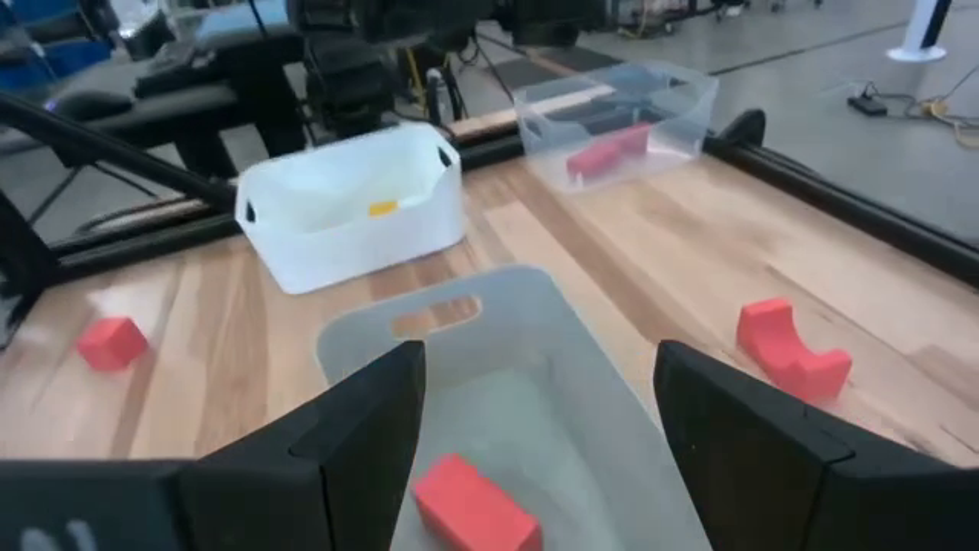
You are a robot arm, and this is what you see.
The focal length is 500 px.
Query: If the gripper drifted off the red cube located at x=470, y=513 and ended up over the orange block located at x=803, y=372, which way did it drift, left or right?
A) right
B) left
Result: A
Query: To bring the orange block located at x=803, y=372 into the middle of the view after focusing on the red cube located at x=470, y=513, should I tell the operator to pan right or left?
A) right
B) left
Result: A
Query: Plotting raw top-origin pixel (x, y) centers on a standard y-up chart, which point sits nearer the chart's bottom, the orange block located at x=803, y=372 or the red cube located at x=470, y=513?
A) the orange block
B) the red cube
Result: A
